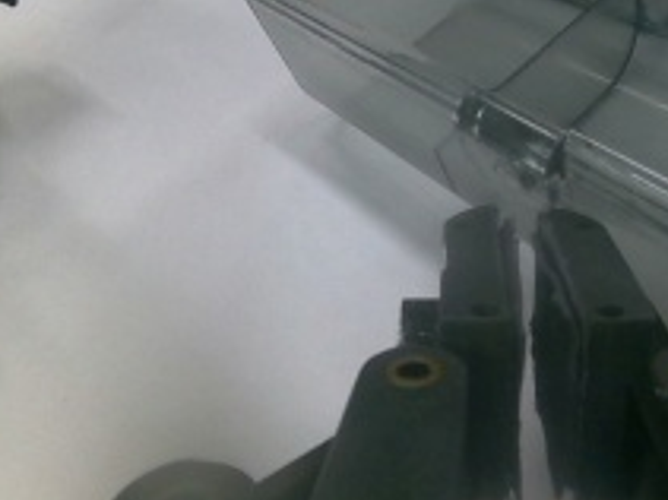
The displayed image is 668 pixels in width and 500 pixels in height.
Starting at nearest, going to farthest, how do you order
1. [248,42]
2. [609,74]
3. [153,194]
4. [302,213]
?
1. [609,74]
2. [302,213]
3. [153,194]
4. [248,42]

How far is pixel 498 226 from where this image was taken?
9.4 centimetres

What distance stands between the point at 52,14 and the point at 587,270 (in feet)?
0.932

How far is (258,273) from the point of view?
0.546 feet

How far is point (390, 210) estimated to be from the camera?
16.0 cm

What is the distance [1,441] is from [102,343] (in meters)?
0.029

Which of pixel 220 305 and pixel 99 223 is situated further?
pixel 99 223

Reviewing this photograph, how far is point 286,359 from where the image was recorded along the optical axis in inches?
5.85

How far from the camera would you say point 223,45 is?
9.17 inches

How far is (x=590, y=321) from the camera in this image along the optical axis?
6.8 centimetres

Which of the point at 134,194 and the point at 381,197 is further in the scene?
the point at 134,194

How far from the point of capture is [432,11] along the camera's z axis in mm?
189

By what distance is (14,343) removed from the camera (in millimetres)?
188

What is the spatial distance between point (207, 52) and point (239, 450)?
0.468 feet

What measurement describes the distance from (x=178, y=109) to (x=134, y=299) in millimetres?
70

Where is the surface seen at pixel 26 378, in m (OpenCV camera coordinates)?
(-0.071, 0.030, 0.179)

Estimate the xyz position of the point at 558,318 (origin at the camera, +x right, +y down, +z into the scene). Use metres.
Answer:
(0.027, 0.008, 0.079)

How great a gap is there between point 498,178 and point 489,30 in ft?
0.325

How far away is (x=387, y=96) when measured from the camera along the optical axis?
127 mm

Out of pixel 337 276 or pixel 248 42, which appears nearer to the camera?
pixel 337 276

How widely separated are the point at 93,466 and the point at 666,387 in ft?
0.415

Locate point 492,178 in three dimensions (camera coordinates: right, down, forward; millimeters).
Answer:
(24, -11, 102)

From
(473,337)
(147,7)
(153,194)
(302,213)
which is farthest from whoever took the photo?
(147,7)
